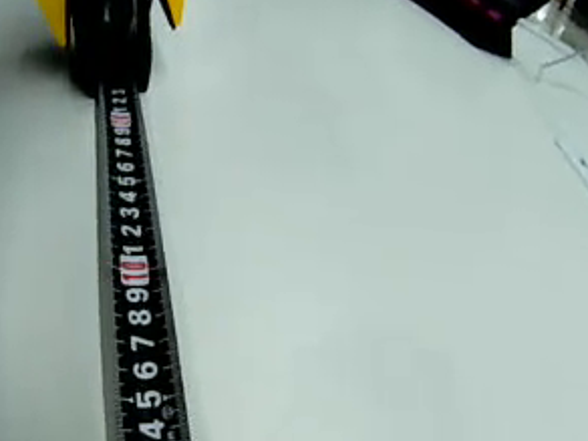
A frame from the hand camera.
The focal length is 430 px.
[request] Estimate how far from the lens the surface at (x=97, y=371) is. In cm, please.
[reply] 13.0 cm
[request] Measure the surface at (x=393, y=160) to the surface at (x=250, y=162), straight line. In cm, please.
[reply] 8.5 cm
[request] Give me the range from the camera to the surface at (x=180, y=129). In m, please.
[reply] 0.219 m
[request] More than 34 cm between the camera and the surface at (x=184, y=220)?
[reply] no
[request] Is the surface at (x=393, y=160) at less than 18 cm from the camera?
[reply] no
